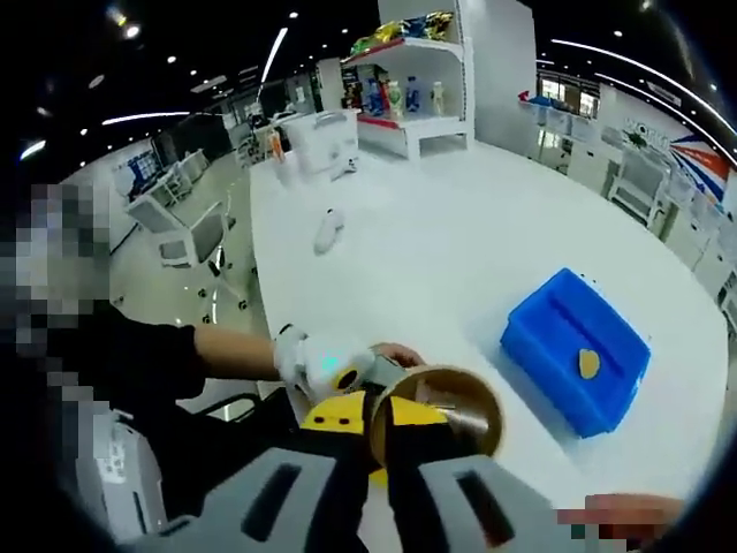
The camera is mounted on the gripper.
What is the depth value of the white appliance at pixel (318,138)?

It's roughly 84.5cm from the lens.

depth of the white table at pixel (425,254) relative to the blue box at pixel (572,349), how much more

The gap is 20.5cm.

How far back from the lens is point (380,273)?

Roughly 47.2cm.

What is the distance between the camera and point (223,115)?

Roughly 442.7cm from the viewpoint.

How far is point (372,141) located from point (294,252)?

Estimated: 86.8cm.

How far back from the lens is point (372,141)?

That's 111.4cm.

